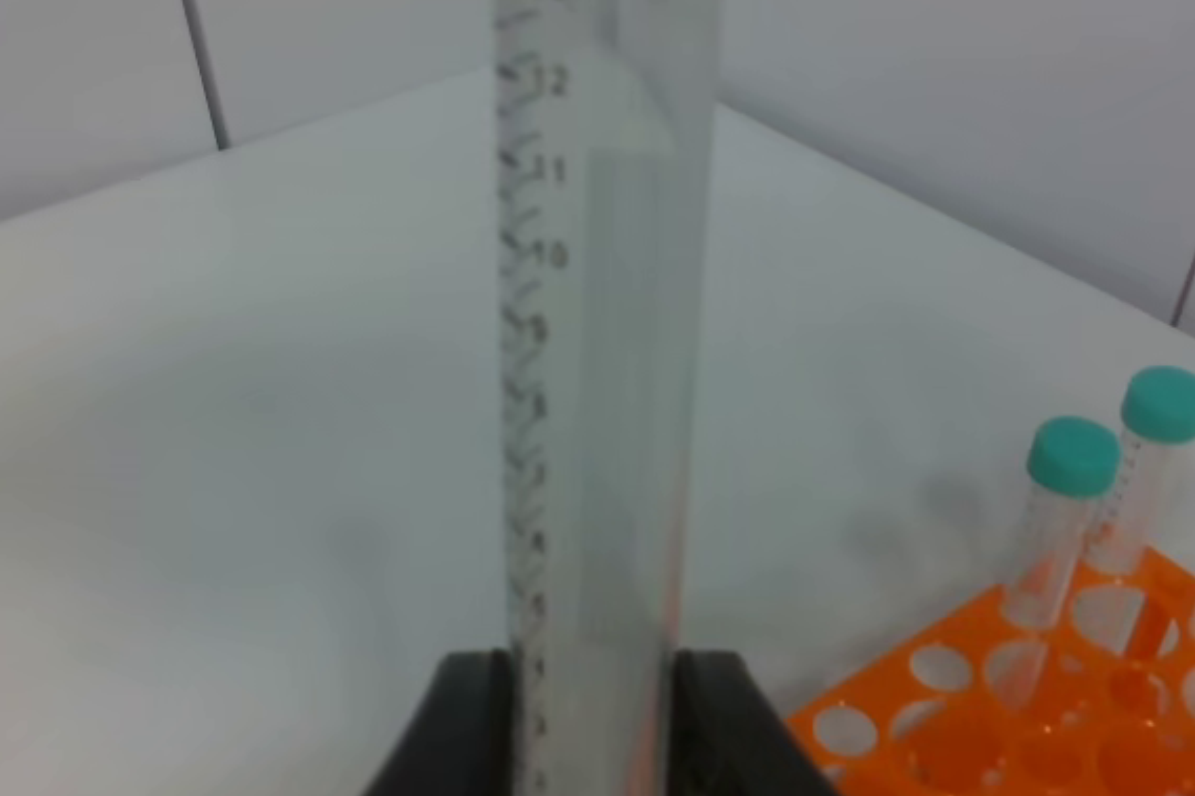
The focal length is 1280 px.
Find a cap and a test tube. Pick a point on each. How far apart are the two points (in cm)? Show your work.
Cap: pixel (1074, 456), depth ≈ 32.3 cm
Test tube: pixel (1166, 404), depth ≈ 34.1 cm
Difference in the image plane ≈ 3.4 cm
Depth difference = 34.1 - 32.3 = 1.8 cm
Total distance = sqrt(difference in the image plane^2 + depth difference^2) = sqrt(3.4^2 + 1.8^2) = 3.8 cm
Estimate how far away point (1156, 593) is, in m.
0.371
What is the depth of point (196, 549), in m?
0.470
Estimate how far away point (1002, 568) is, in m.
0.458
